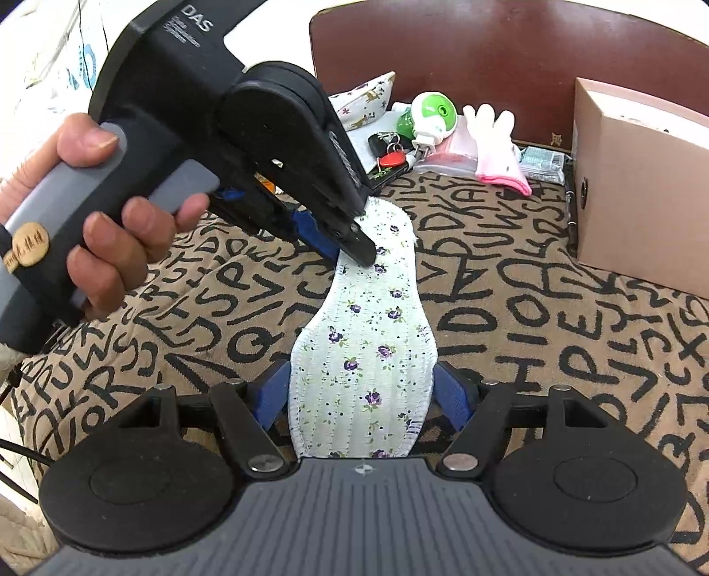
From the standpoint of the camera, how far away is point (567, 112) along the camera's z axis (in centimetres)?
33.9

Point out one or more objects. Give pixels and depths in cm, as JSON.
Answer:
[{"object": "dark red panel", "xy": [487, 53], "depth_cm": 34.6}, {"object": "floral insole", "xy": [368, 336], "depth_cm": 15.6}]

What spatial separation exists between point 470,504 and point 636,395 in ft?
0.509

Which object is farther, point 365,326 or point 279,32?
point 279,32

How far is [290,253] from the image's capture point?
0.878 feet

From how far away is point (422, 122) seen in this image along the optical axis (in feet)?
1.142

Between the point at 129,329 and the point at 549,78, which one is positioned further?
the point at 549,78

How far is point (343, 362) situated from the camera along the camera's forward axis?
0.475 ft

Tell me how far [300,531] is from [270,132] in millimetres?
121

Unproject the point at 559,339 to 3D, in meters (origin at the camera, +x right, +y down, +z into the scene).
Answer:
(0.114, 0.030, 0.168)

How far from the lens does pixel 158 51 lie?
0.075 m

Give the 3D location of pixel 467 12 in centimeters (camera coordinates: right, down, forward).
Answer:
(14.2, -37.4, 31.9)

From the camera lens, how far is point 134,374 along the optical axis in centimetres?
17.7

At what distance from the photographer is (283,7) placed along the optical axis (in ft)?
1.412

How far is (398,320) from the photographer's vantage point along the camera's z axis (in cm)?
16.5

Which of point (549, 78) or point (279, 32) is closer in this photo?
point (549, 78)

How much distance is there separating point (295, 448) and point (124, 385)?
0.140 meters

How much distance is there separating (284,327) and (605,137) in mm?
237
